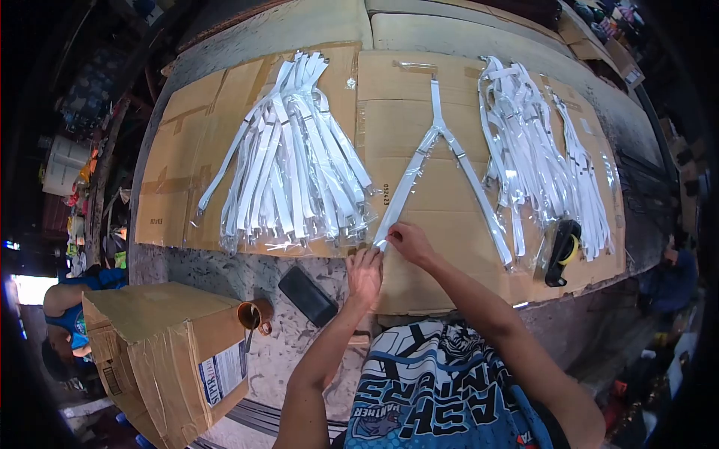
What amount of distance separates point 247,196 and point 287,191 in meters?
0.112

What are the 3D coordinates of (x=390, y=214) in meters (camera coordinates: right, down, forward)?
(0.065, -0.034, 0.567)

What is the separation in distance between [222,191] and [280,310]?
1.281 feet

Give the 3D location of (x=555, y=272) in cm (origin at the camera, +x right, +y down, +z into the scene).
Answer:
(51.0, 11.9, 44.7)

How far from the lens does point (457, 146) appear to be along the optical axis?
0.576 meters

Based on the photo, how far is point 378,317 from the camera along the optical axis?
1.801 feet

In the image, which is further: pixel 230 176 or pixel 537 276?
pixel 230 176

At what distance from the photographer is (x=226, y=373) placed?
1.412 ft

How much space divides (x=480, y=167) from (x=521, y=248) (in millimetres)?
250

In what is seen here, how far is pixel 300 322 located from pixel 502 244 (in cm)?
57.7

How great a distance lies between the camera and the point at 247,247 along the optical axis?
58.2cm

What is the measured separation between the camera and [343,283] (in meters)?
0.575

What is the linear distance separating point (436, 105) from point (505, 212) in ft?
1.205

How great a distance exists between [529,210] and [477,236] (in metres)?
0.189

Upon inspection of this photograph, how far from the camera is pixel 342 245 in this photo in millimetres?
566

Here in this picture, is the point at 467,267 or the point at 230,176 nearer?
the point at 467,267

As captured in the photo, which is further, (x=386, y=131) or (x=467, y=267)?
(x=386, y=131)

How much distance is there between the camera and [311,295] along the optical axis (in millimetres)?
572

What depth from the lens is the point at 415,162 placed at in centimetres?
57.7

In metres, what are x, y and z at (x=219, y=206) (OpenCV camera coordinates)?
(-0.432, -0.066, 0.592)

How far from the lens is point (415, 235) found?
475 mm
